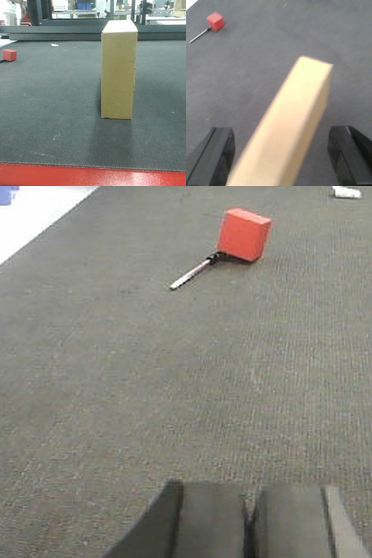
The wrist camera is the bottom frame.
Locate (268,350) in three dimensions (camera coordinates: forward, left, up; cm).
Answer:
(46.5, -5.5, 1.5)

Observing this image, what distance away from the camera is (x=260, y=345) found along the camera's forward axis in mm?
469

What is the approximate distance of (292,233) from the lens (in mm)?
718

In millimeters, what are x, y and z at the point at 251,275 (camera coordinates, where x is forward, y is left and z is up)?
(597, -56, 83)

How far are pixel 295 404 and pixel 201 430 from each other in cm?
6.2

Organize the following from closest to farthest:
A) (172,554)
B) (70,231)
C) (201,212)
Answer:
(172,554)
(70,231)
(201,212)

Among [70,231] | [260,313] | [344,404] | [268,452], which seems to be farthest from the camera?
[70,231]

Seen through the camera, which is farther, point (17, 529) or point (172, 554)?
point (17, 529)

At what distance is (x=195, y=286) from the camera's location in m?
0.570

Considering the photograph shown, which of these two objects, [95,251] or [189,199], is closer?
[95,251]

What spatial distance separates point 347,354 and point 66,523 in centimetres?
23.5

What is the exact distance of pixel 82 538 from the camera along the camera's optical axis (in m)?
0.296

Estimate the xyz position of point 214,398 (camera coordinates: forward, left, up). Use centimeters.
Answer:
(40.5, -1.7, -1.5)

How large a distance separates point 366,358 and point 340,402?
0.067 m

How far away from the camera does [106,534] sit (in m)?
0.298

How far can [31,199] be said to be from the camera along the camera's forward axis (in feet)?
3.051

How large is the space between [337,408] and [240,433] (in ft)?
0.214

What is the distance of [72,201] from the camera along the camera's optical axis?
908 millimetres

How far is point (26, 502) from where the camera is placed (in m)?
0.318

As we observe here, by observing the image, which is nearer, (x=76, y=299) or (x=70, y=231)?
(x=76, y=299)

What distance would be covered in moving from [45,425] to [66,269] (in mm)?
258

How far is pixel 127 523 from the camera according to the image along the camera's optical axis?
0.308m

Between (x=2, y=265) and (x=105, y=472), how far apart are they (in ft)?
1.114
